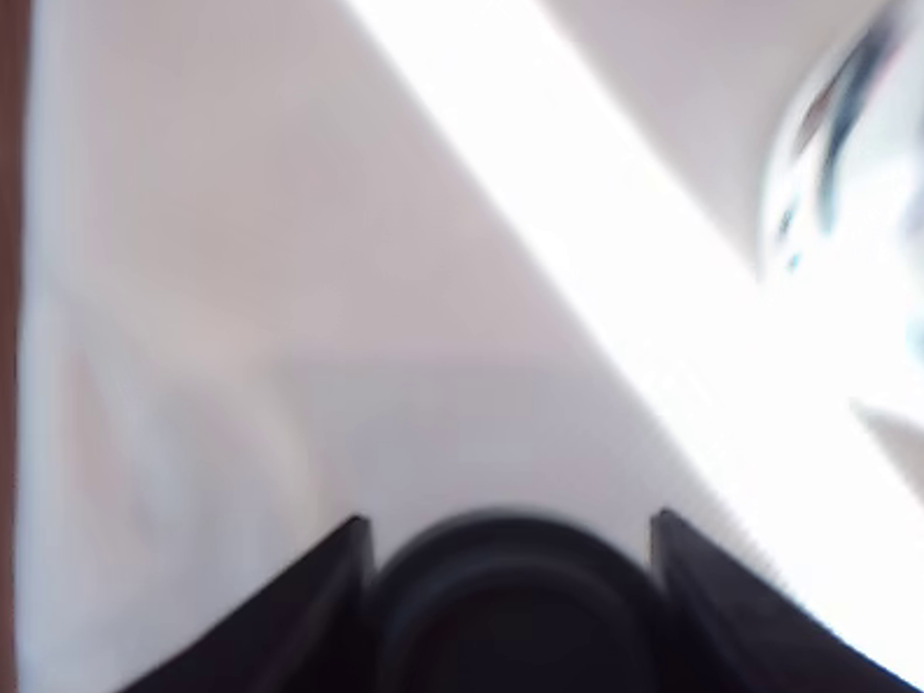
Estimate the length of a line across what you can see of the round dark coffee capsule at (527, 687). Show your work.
Physical span ≈ 3.1 cm
Endpoints: (362, 687), (670, 687)
Span in the image = 670 - 362 = 308 px
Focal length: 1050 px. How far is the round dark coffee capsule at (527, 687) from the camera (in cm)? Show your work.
Distance from the camera = focal length × physical span / span in the image = 1050 × 3.1 / 308 = 10.6 cm
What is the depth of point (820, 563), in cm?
17.7
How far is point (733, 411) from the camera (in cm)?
17.3
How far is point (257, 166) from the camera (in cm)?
16.1
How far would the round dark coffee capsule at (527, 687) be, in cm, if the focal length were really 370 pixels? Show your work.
Distance from the camera = focal length × physical span / span in the image = 370 × 3.1 / 308 = 3.7 cm
